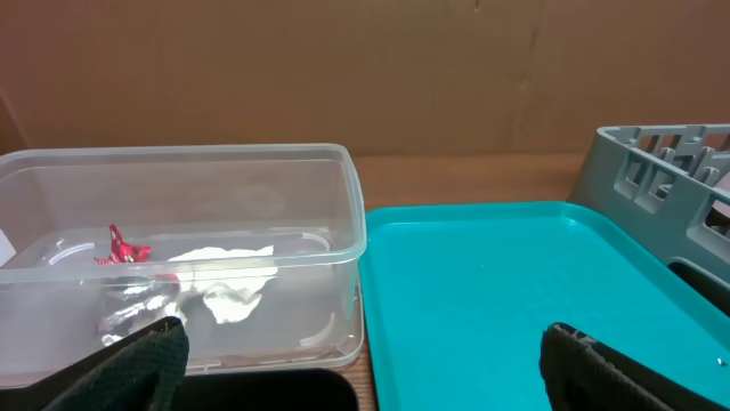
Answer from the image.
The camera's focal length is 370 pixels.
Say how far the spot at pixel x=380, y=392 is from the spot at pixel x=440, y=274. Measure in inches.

5.7 inches

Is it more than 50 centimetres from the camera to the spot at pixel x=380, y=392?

no

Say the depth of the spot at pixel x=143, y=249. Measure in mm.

Roughly 370 millimetres.

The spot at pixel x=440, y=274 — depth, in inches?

Its depth is about 14.2 inches.

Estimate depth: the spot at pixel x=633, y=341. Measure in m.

Close to 0.295 metres.

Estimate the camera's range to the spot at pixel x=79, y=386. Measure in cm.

The spot at pixel x=79, y=386 sits about 6.1 centimetres away.

